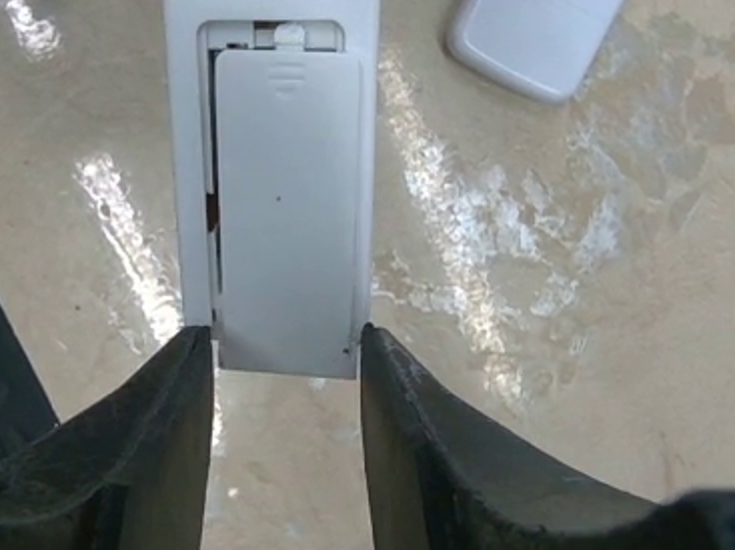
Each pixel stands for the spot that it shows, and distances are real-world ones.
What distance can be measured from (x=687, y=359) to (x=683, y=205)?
67 mm

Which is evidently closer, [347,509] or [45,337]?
[45,337]

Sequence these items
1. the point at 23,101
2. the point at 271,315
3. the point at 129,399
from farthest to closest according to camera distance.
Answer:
the point at 23,101
the point at 271,315
the point at 129,399

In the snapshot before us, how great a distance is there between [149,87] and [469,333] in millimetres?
165

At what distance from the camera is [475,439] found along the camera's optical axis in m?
0.09

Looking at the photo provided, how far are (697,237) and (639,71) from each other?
0.242 feet

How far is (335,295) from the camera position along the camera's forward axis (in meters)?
0.14

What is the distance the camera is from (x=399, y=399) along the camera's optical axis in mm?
104

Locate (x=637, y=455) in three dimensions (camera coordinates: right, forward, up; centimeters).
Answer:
(11.7, 35.8, -7.8)

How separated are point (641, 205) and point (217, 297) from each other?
0.24 metres

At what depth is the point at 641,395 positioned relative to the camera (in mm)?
352

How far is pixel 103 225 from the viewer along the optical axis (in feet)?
1.01

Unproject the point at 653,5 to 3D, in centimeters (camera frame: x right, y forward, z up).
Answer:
(11.2, 31.6, 10.6)

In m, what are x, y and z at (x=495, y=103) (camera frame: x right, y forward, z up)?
(0.050, 0.317, 0.069)

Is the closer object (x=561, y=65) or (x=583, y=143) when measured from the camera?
(x=561, y=65)

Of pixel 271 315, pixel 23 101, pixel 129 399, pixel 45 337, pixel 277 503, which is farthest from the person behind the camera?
pixel 277 503

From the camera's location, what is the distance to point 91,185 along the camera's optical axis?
0.30 metres

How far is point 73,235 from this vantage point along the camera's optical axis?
0.31m

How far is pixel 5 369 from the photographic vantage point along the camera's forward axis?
0.32 m

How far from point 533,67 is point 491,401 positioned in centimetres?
14.0

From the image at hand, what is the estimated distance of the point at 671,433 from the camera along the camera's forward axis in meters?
0.36

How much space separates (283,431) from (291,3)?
0.24m

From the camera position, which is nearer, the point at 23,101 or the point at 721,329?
the point at 23,101
